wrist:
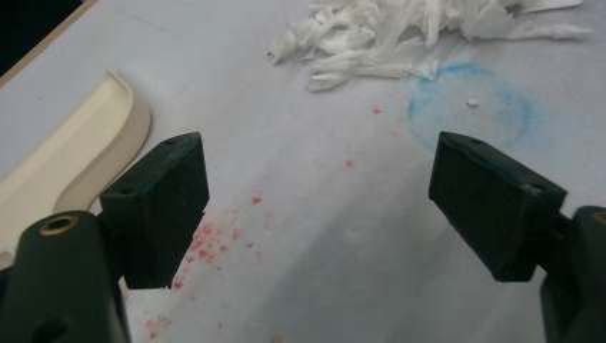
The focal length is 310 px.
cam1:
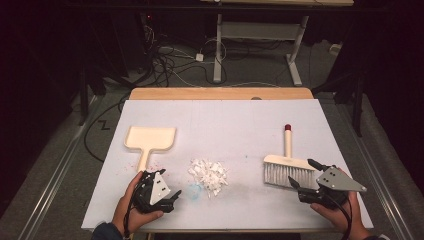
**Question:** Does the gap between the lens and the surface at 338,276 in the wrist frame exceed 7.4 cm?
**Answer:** Yes.

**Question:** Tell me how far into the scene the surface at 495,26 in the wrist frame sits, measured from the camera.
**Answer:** 14.3 cm.

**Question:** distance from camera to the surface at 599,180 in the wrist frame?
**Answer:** 10.3 cm.

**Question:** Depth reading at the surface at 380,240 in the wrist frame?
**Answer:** 11.8 cm.

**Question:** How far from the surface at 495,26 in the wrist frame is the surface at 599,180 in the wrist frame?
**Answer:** 8.2 cm.

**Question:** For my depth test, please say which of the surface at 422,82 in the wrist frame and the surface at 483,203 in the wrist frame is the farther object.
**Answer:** The surface at 422,82 in the wrist frame.

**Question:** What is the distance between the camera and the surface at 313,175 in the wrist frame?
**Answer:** 14.1 cm.

